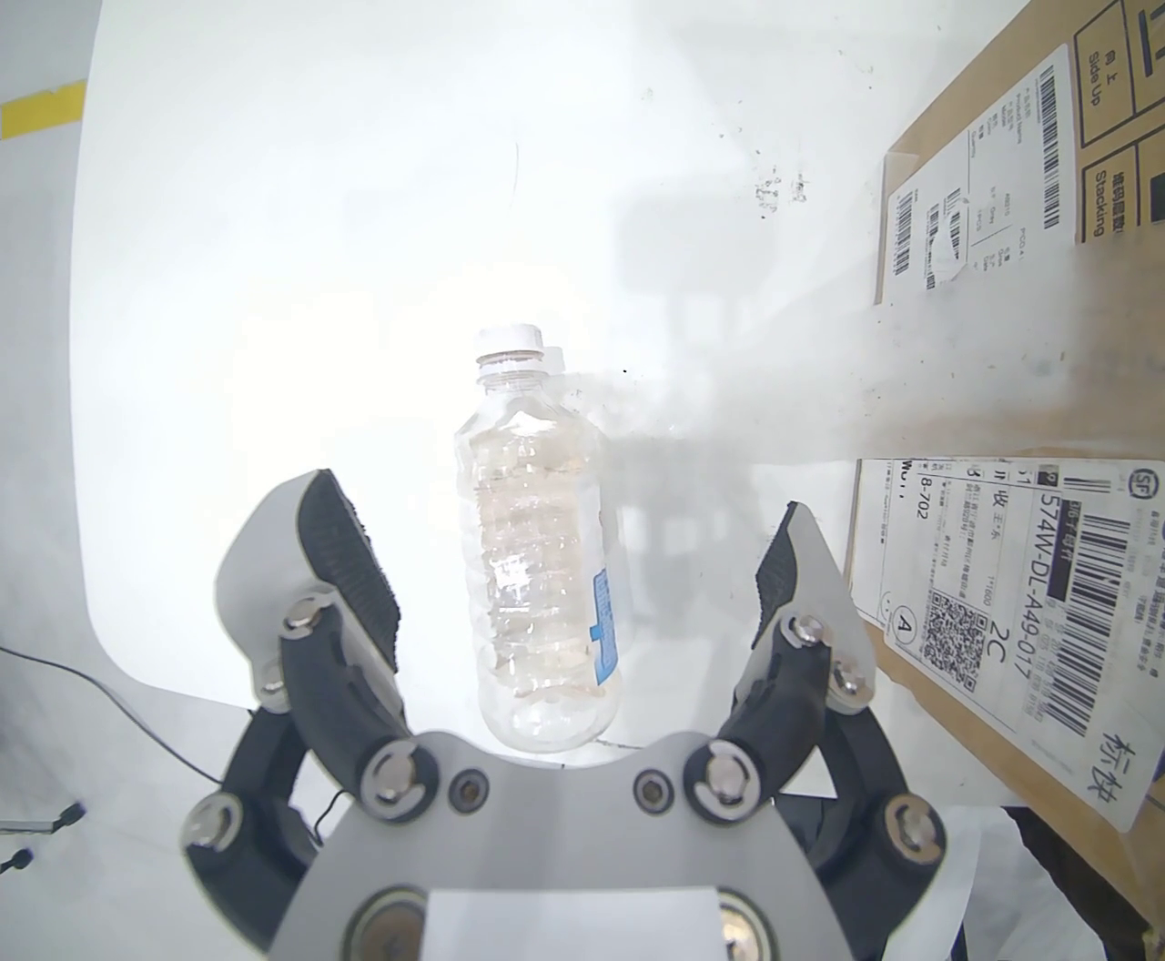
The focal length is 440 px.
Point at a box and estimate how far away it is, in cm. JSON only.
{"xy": [1021, 185], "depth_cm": 11.0}
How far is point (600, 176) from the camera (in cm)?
20.7
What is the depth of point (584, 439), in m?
0.182
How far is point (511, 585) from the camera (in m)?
0.176
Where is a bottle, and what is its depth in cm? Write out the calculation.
Location: (528, 459)
Edge pixels: (517, 325), (553, 751)
Apparent size = sqrt((553 - 517)**2 + (751 - 325)**2) = 428 px
True size ~ 17.7 cm
Depth = focal length * true size / apparent size = 440 * 17.7 / 428 = 18.2 cm
